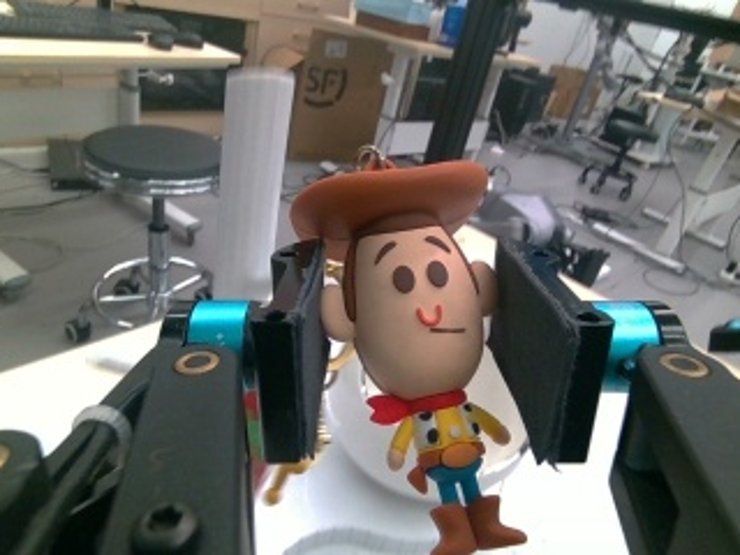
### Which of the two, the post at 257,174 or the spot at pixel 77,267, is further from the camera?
spot at pixel 77,267

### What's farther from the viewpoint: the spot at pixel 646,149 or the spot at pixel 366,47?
spot at pixel 646,149

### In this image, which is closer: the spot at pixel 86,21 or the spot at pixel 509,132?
spot at pixel 86,21

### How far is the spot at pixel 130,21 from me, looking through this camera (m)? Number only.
1.55

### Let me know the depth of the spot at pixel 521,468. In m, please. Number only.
0.38

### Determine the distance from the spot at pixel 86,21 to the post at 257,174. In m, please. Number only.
1.64

